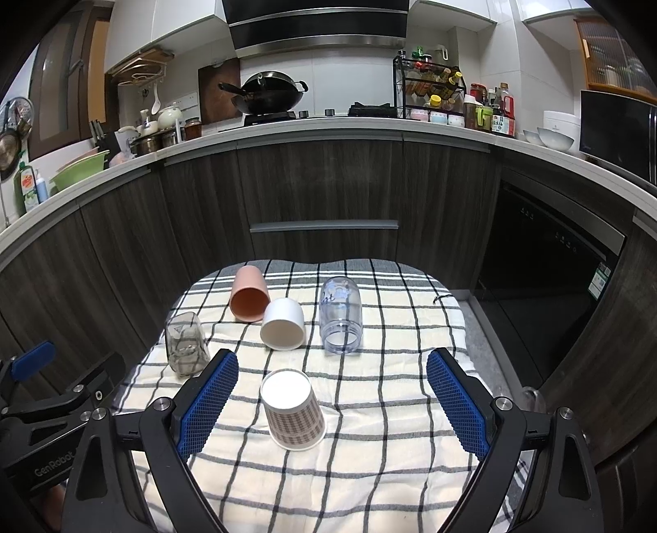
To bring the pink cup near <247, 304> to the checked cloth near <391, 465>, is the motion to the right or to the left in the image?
Right
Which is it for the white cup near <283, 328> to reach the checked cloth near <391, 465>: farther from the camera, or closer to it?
Closer
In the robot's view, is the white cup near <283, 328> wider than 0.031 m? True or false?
True
